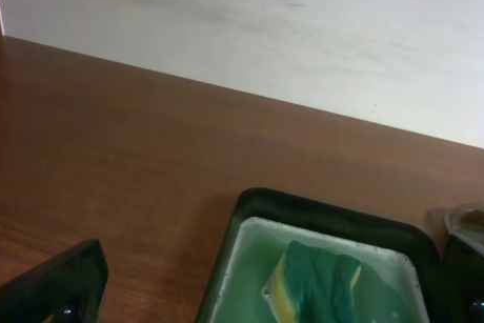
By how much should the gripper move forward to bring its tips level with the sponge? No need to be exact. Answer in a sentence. Along the tool axis, the sponge sits beyond the tool tip by 0.12 m.
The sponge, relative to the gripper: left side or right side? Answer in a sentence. The lateral correction needed for the sponge is to the right.
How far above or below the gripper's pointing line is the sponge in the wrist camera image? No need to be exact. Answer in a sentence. Looking through the wrist camera, the vertical separation between the gripper's forward line and the sponge is 0.15 m down.
